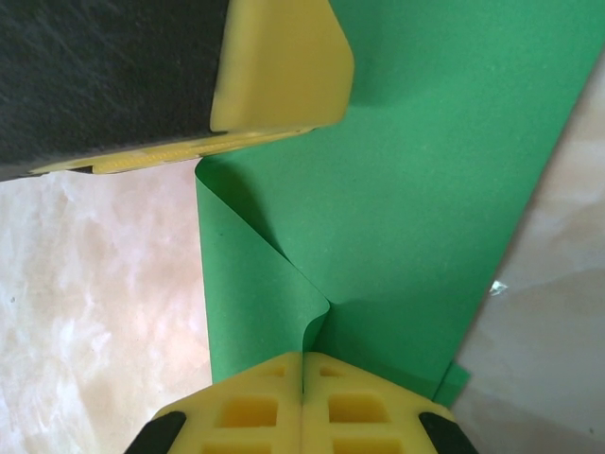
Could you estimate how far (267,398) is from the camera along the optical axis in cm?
7.0

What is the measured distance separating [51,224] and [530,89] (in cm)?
21.4

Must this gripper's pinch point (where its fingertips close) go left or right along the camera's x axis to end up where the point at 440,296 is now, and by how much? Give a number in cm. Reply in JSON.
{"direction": "right", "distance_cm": 3.0}

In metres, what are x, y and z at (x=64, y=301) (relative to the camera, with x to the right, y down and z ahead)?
(-0.113, 0.033, 0.175)

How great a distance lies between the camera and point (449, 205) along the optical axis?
82mm

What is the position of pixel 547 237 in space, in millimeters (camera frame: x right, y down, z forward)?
(48, 1, 72)

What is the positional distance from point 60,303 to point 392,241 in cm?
16.6

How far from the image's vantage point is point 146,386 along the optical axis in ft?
0.439

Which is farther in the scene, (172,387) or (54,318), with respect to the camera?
(54,318)

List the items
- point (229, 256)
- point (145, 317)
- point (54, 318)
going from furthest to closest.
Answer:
1. point (54, 318)
2. point (145, 317)
3. point (229, 256)

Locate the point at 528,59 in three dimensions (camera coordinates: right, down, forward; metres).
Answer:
(0.047, -0.035, 0.076)

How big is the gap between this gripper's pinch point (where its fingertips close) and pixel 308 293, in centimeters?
2.0

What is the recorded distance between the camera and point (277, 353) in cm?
10.3

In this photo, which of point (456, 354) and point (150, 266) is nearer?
point (456, 354)

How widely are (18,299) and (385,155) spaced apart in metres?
0.219

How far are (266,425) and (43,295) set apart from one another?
17.1cm

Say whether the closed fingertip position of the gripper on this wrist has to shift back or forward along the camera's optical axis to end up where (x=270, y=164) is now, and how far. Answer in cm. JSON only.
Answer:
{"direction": "forward", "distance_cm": 1.8}

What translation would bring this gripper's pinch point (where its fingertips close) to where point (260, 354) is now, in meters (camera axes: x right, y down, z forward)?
(-0.013, 0.000, 0.013)

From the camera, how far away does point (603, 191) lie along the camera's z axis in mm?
68

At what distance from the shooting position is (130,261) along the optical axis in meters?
0.148

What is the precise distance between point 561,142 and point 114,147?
0.259ft

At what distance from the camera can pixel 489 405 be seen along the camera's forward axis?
74 mm

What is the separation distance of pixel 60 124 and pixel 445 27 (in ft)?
0.272

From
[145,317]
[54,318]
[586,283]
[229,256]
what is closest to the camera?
[586,283]

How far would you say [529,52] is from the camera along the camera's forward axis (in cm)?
7.6

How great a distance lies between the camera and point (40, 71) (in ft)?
0.121

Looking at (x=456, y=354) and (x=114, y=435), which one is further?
(x=114, y=435)
